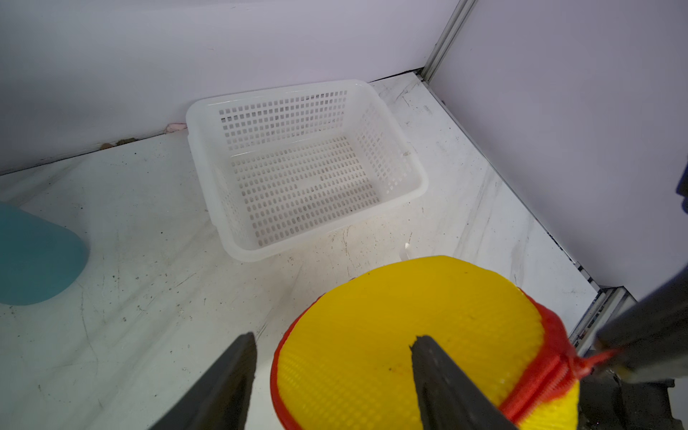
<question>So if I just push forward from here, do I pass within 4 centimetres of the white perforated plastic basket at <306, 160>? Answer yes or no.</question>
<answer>No</answer>
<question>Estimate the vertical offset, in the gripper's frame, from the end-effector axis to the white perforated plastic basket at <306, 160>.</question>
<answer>5.2 centimetres down</answer>
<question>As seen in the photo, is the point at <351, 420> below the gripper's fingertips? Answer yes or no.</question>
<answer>Yes</answer>
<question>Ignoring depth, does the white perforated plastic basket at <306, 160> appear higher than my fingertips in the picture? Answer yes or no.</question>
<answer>Yes</answer>
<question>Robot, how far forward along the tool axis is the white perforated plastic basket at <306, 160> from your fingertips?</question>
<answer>44.0 centimetres</answer>
